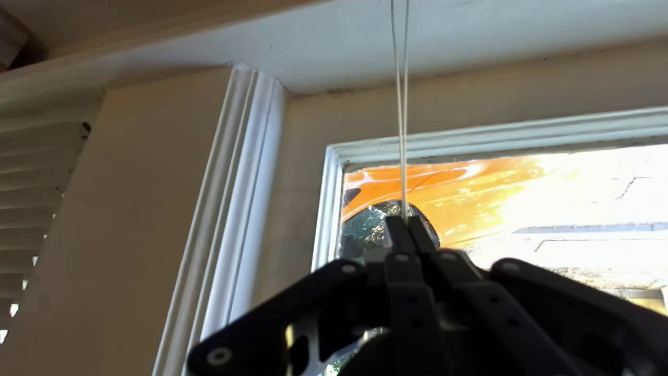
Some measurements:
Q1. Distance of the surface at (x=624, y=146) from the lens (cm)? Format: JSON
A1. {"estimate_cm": 24.3}

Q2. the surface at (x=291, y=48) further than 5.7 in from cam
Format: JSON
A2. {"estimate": true}

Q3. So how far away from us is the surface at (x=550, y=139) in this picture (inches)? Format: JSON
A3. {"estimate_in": 9.9}

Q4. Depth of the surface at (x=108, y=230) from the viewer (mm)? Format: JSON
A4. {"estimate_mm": 267}

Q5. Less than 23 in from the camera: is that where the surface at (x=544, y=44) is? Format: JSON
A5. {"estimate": true}

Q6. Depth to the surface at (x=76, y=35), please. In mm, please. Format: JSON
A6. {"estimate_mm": 369}

